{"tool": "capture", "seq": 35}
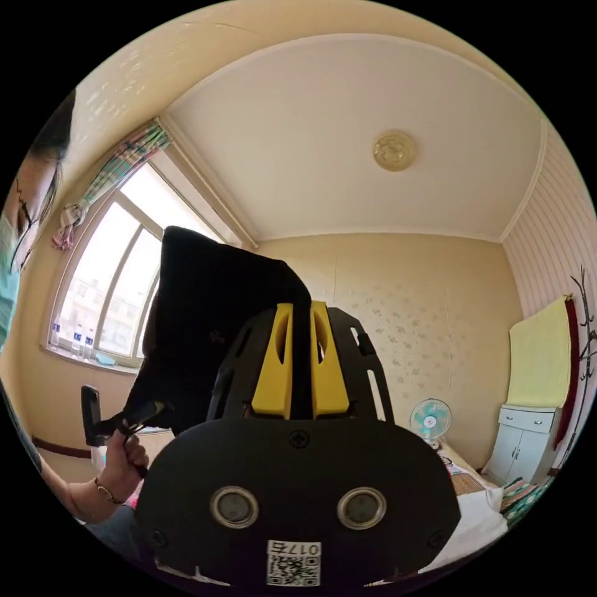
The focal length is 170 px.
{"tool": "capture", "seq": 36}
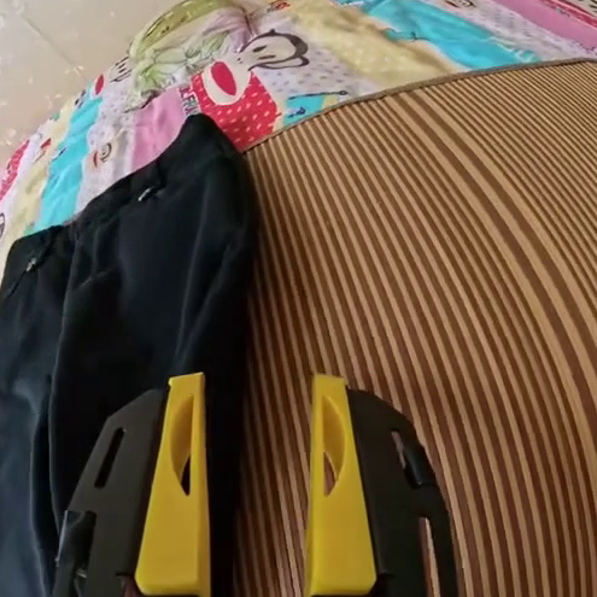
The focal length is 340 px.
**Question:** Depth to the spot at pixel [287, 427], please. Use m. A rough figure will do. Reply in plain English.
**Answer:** Around 0.2 meters.

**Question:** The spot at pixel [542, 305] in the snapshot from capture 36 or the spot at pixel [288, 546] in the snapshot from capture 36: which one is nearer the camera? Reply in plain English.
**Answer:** The nearer one is the spot at pixel [288, 546] in the snapshot from capture 36.

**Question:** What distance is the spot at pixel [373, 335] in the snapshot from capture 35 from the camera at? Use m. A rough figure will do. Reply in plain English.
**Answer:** The spot at pixel [373, 335] in the snapshot from capture 35 sits about 1.9 meters away.

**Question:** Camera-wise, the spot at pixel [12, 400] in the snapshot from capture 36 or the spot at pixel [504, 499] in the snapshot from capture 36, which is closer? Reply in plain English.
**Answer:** The spot at pixel [504, 499] in the snapshot from capture 36, I think.

